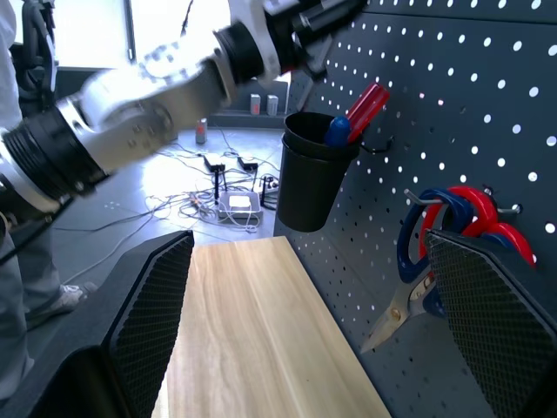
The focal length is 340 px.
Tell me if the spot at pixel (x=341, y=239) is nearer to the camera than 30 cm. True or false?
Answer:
false
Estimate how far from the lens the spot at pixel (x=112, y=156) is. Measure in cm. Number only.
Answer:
22.8
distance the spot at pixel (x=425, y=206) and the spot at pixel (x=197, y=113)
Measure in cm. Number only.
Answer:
17.0
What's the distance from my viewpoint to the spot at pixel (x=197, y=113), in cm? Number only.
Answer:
23.3
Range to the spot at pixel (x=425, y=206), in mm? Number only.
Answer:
238
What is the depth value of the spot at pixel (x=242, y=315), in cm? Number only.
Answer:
46.9
